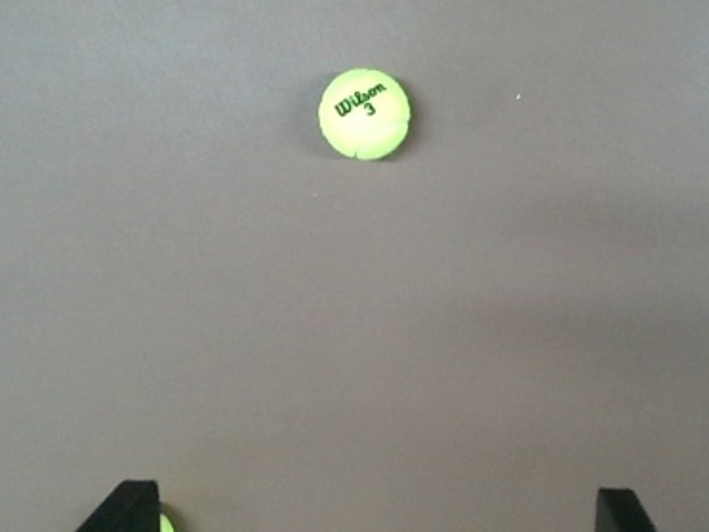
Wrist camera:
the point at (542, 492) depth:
64 cm
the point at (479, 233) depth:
61 cm
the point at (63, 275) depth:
65 cm
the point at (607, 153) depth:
58 cm
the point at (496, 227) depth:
60 cm
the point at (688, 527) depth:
64 cm
